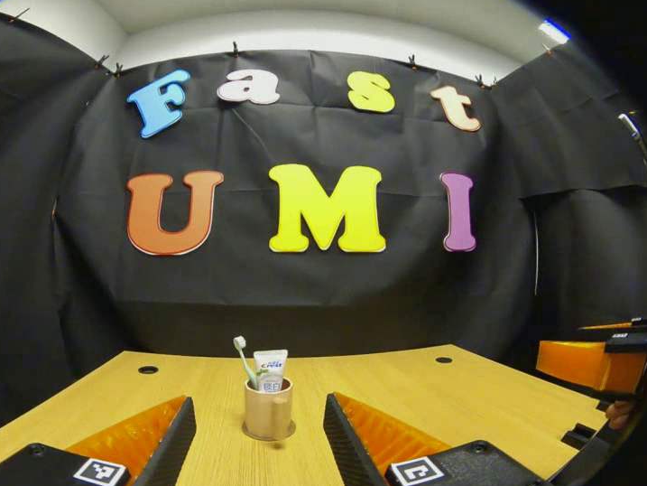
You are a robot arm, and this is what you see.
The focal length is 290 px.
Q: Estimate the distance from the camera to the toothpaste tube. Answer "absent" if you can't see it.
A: 0.346 m
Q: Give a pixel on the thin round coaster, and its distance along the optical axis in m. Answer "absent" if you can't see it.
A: (x=282, y=435), 0.335 m
